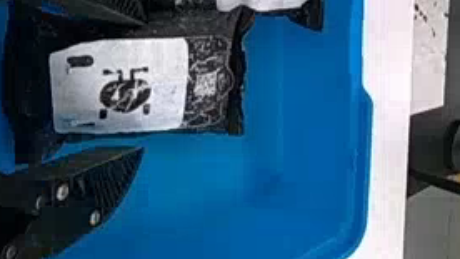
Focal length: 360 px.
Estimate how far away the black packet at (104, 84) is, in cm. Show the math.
Physical size ≈ 12.5 cm
Edges: (4, 82), (242, 89)
Size in the image = √((242 − 4)² + (89 − 82)²) = 238 px
Distance from the camera = focal length × physical size / size in the image = 360 × 12.5 / 238 = 18.9 cm
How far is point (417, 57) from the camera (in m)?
1.819
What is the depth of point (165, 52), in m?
0.189
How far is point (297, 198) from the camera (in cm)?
29.5
